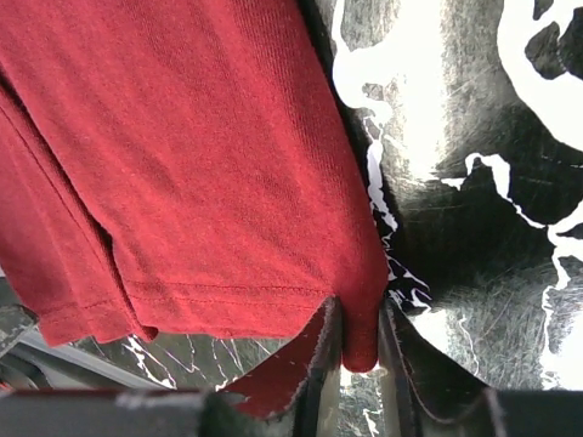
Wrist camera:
To center on the red cloth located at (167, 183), the arm must translate left.
